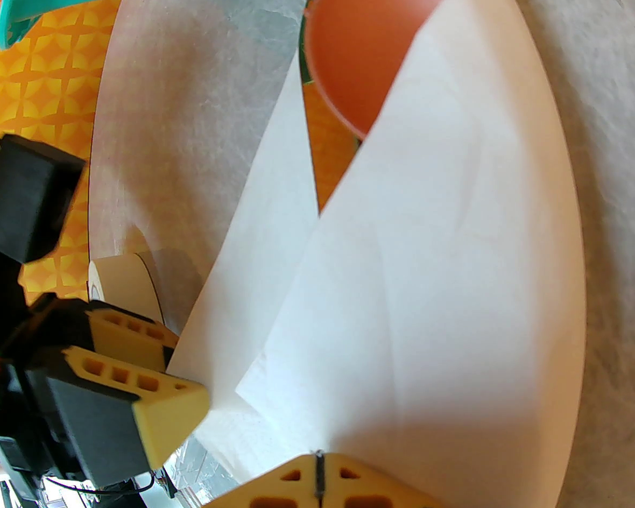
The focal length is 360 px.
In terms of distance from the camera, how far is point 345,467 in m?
0.076

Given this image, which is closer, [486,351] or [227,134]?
[486,351]

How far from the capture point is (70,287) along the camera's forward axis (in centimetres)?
53.4

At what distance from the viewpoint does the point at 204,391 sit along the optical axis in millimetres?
139

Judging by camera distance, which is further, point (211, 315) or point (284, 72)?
point (211, 315)

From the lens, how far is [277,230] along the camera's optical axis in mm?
114

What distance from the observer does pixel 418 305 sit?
0.222 ft

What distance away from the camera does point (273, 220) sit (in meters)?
0.116

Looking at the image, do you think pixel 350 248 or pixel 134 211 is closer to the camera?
pixel 350 248

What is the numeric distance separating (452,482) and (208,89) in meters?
0.168

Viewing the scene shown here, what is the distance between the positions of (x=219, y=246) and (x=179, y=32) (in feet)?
0.458

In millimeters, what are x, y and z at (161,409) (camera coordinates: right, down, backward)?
(-58, 56, -114)

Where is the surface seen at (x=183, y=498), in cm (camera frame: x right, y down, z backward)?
(-13.8, 24.9, -28.7)

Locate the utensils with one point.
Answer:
(362, 53)

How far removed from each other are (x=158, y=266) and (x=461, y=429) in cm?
19.7

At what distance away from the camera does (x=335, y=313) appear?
8.7cm

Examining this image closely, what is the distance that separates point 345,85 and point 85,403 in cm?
12.5

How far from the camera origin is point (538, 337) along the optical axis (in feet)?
0.166
